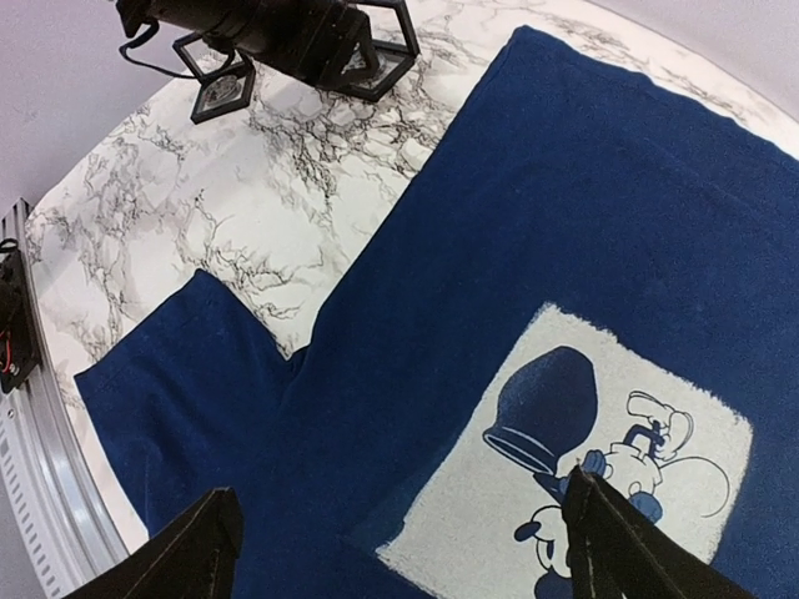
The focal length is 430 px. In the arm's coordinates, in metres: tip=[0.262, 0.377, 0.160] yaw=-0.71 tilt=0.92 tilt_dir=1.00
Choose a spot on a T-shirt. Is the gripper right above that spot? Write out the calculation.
T-shirt: at (572, 296)
Where the gripper would land: (438, 500)
Gap right in the picture ≈ 0.091 m
Gap up in the picture ≈ 0.117 m
Picture right, in the arm's axes = (cos(yaw), sin(yaw)) = (cos(-0.71), sin(-0.71)) = (0.758, -0.652)
Picture up, in the arm's axes = (-sin(yaw), cos(yaw)) = (0.652, 0.758)
Move = gap right × picture right + gap up × picture up = 0.091 × (0.758, -0.652) + 0.117 × (0.652, 0.758) = (0.145, 0.029) m
New position = tip + move = (0.262, 0.377) + (0.145, 0.029) = (0.407, 0.406) m
Length of the move = √(0.145² + 0.029²) = 0.148 m
Lined up (within 0.02 m)? 0.148 ≥ 0.02, so no
